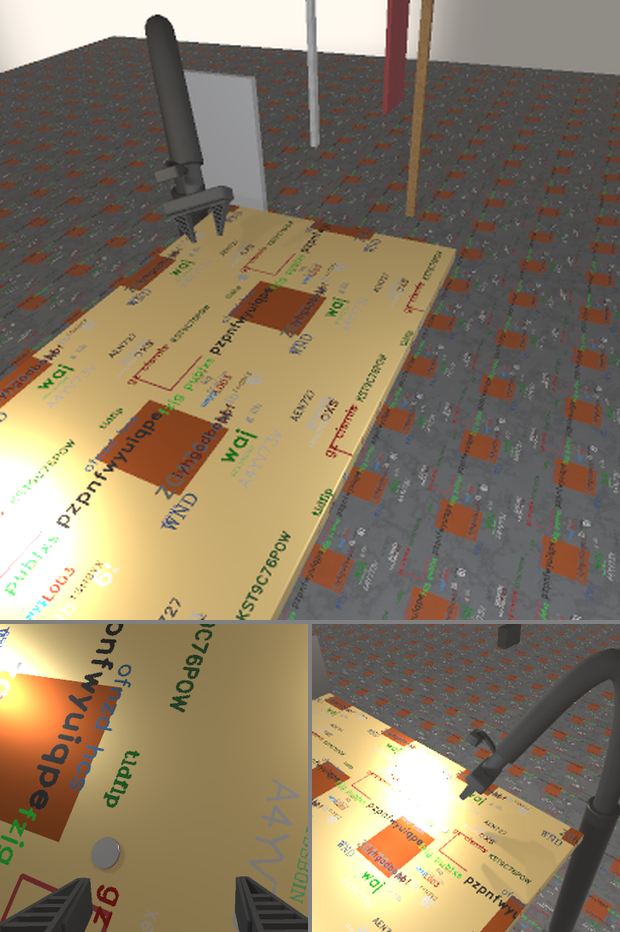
Input: Work out how far the coin located at (x=105, y=852) is from the camera's viewpoint. Give it in centimeters. Digits only.
Output: 23.2
Input: The coin located at (x=105, y=852) is how far from the point at (x=115, y=642)? Give it in centimeters. Digits only.
Output: 17.8
Input: How far into the scene is the point at (x=211, y=660), counting from the camera? Give it in centimeters. Digits only.
Output: 25.0
Input: What's the depth of the point at (x=114, y=882) in this frame? Give it in centimeters. Digits only.
Output: 22.5
Input: The point at (x=237, y=691) is how far from the camera? Give it in centimeters. Digits only.
Output: 23.3
Input: What distance separates the point at (x=115, y=642) from the camera? Give it in centimeters. Digits only.
Output: 29.5
Input: Give me the range from the camera to the point at (x=136, y=774). Give it in centimeters. Digits only.
Output: 24.4
Input: How far does the camera sit from the point at (x=306, y=905)? Give it in centimeters. Digits only.
Output: 17.4
